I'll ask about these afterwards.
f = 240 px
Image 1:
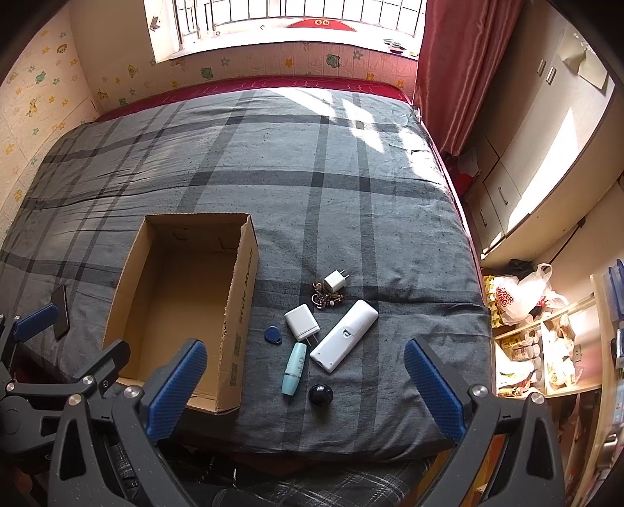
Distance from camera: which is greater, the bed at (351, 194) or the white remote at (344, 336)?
the bed
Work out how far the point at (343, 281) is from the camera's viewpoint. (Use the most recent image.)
42.7 centimetres
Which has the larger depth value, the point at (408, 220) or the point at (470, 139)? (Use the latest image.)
the point at (470, 139)
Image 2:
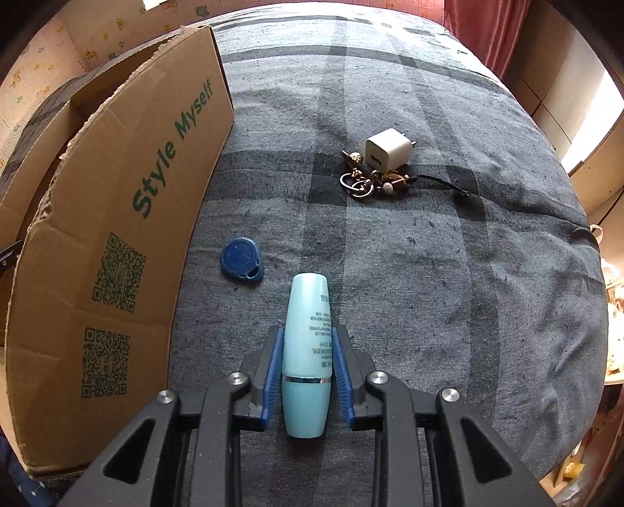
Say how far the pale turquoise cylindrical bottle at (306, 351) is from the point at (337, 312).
3.8 centimetres
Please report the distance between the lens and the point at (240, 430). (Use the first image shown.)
32.0 centimetres
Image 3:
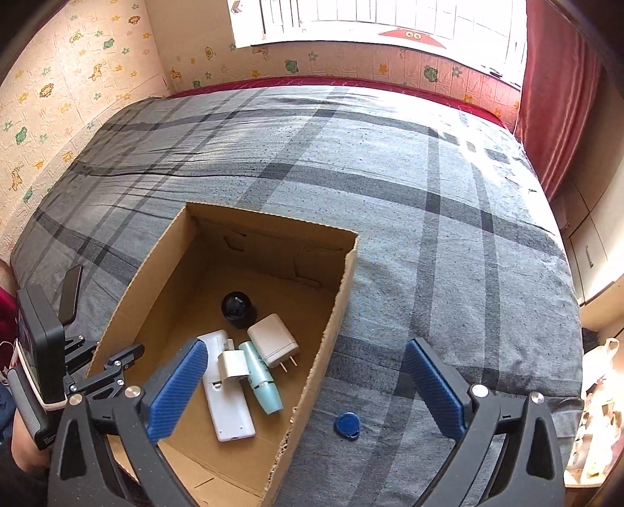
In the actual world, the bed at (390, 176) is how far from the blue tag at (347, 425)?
42.3 centimetres
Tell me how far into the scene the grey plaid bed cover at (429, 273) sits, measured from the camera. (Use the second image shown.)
14.2 centimetres
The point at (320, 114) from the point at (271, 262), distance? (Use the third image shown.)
52.2 centimetres
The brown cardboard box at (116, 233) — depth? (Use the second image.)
8.5 centimetres
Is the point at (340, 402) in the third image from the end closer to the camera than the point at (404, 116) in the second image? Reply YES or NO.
NO
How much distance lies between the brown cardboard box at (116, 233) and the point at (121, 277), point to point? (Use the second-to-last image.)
2.1 centimetres
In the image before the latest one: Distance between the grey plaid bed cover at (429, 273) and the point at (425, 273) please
0.3 centimetres
